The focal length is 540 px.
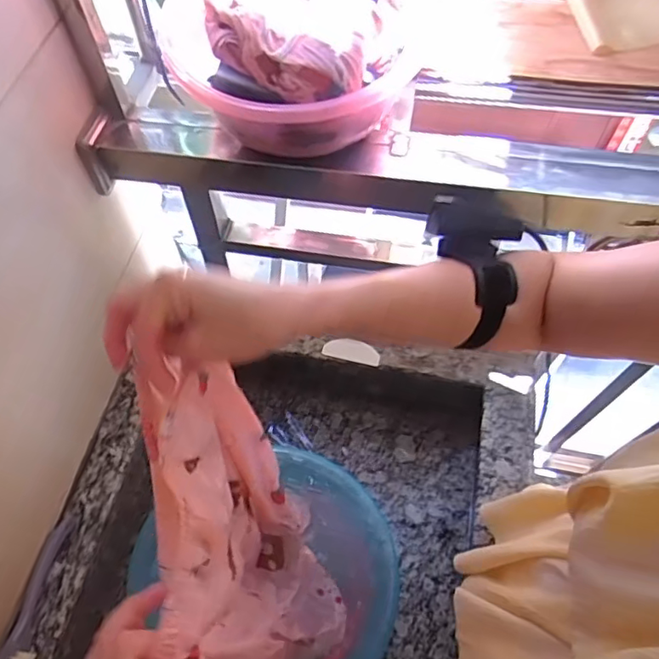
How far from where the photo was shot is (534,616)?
0.442m

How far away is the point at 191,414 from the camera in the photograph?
40.3 cm

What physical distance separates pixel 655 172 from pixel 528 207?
0.137 metres

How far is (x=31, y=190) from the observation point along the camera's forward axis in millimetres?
623

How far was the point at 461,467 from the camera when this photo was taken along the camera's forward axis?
35.27 inches

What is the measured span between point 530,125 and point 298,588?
2.164 ft

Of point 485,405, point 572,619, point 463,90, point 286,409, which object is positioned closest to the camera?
point 572,619

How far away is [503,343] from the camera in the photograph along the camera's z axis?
1.489 feet

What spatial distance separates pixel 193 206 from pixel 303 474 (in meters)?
0.402

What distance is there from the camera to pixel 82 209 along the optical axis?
671 mm

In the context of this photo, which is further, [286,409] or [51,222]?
[286,409]

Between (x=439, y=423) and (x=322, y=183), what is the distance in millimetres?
489

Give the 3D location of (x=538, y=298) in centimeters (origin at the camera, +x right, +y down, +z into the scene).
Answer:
(15.9, -2.3, 43.1)

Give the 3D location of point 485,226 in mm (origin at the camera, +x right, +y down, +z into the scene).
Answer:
(121, -79, 440)

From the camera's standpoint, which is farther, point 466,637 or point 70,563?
point 70,563

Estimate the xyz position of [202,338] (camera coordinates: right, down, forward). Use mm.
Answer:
(-82, 6, 344)

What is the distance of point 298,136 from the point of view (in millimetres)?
566

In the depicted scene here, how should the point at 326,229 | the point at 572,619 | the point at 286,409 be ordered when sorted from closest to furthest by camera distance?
the point at 572,619 < the point at 326,229 < the point at 286,409

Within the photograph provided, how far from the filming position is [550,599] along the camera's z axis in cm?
44.4

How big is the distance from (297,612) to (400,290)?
50.6 cm

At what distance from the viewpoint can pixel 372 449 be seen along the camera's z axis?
91.9 centimetres

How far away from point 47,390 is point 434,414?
1.997 feet
